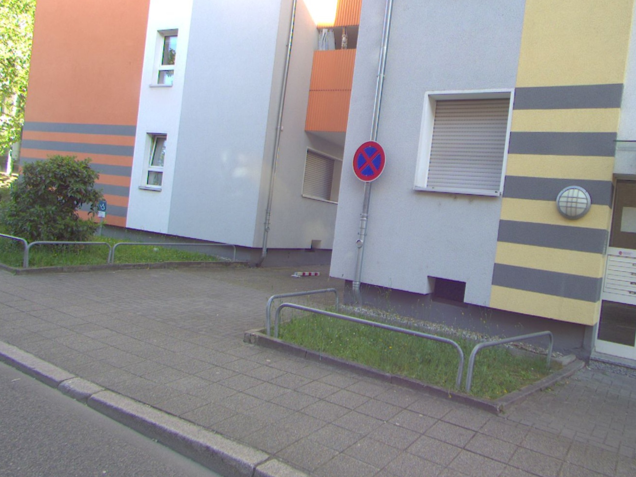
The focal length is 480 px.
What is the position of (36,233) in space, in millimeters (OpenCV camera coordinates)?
(-5318, -95, 9852)

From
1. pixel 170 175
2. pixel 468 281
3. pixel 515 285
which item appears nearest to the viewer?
pixel 515 285

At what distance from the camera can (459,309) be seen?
6.53 m

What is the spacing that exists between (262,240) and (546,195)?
310 inches

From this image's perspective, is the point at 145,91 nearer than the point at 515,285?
No

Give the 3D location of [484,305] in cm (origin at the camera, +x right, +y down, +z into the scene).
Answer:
(220, 84, 613)

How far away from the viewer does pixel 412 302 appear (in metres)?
6.94

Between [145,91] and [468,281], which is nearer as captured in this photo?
[468,281]

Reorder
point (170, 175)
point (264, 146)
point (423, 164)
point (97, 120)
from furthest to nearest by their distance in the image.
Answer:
point (97, 120), point (170, 175), point (264, 146), point (423, 164)

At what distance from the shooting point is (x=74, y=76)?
15.9 m

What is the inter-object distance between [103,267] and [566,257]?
806cm

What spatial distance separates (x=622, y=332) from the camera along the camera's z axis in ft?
18.1

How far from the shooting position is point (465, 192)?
263 inches

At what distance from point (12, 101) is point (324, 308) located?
39.6 m

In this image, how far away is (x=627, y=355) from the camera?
552cm

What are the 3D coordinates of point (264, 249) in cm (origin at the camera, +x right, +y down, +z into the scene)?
(-130, 27, 1227)

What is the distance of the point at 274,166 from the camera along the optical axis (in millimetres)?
12229

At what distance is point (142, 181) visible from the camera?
14288 millimetres

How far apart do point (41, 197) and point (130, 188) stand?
4.36 metres

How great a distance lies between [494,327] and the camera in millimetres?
6089

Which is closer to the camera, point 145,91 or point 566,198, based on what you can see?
point 566,198

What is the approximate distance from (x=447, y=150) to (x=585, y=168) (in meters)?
1.96

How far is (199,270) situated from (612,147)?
833cm
